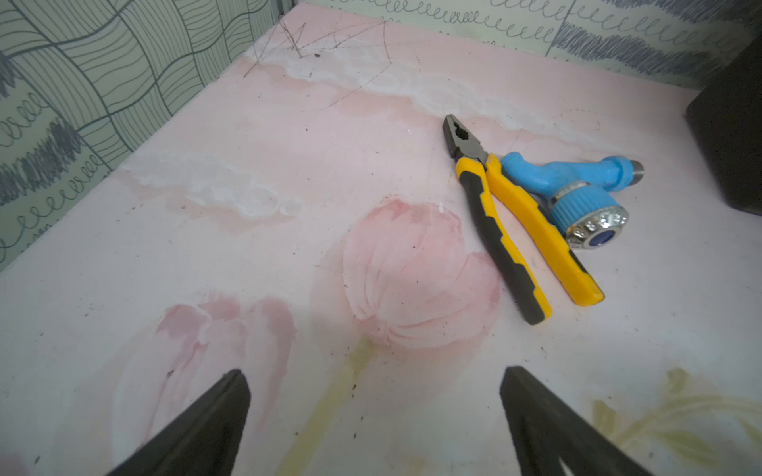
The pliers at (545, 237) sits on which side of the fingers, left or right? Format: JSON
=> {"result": "right"}
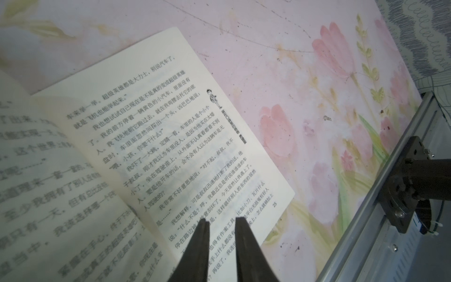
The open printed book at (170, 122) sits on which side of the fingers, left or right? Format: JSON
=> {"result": "left"}
